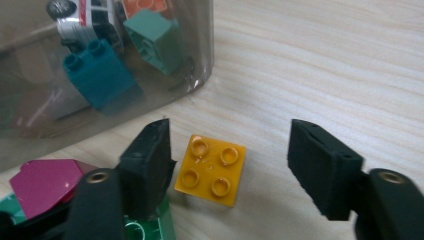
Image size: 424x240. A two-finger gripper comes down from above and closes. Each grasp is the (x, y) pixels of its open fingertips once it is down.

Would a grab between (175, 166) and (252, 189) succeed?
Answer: Yes

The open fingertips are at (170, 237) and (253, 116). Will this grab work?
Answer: No

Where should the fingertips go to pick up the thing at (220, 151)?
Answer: [[170, 161], [260, 185]]

